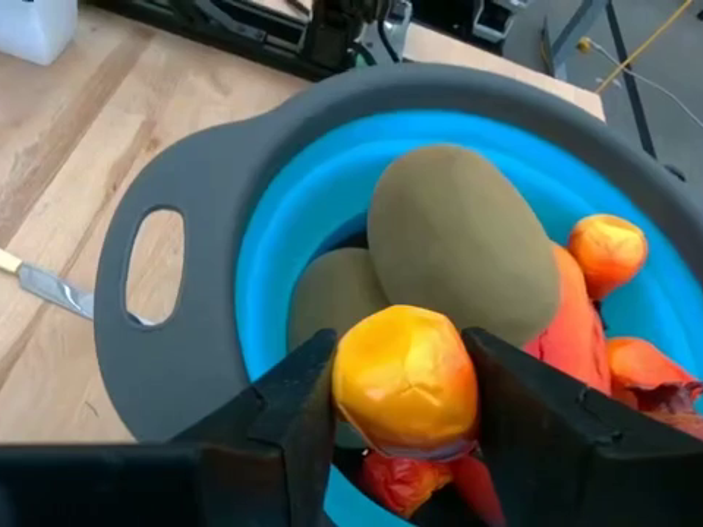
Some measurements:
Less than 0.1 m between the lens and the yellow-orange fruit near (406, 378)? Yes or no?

Yes

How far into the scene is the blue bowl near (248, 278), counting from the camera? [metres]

0.143 m

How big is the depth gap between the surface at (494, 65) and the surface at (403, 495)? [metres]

0.475 m

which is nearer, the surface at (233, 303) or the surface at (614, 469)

The surface at (614, 469)

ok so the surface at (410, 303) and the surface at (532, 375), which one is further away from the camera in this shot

The surface at (410, 303)

